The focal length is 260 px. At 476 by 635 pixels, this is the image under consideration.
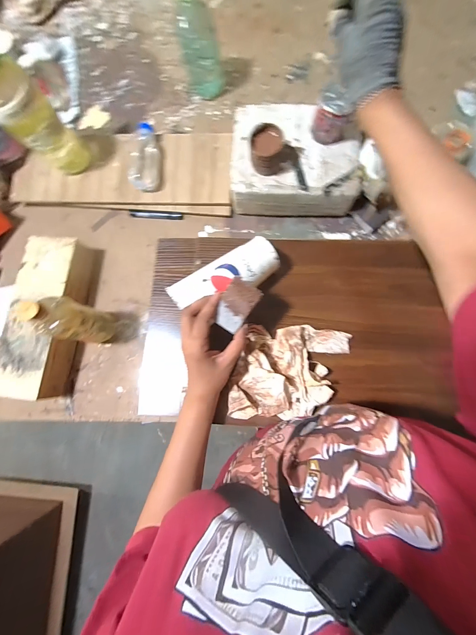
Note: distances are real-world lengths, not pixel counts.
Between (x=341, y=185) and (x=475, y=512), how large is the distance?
0.542 metres

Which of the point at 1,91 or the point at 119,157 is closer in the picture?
the point at 1,91

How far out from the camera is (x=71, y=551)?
1316 mm

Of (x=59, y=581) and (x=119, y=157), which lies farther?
(x=59, y=581)

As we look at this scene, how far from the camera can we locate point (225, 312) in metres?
0.364

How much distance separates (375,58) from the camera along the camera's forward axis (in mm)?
306

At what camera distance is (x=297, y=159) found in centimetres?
54.0

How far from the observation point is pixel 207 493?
0.265 meters

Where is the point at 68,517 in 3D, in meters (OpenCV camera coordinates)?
(-0.855, 1.012, 1.345)

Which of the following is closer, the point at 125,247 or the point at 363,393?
the point at 363,393

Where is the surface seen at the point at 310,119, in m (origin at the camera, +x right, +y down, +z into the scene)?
(0.152, -0.411, 0.548)

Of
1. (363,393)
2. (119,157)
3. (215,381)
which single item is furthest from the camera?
(119,157)

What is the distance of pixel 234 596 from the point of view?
17.9 centimetres

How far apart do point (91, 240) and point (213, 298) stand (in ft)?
1.605

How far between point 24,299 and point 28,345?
10.4cm

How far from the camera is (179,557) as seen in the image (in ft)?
0.705

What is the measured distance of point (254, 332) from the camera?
423mm

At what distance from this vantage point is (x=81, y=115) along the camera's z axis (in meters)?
0.720

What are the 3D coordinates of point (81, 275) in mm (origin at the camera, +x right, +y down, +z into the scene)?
(-356, -97, 618)

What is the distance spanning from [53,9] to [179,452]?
45.85 inches

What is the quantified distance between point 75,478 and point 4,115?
161.5 cm

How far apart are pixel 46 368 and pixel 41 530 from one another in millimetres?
1256

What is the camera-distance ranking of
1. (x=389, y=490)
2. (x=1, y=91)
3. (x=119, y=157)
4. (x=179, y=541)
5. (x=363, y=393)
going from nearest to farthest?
(x=389, y=490) < (x=179, y=541) < (x=363, y=393) < (x=1, y=91) < (x=119, y=157)
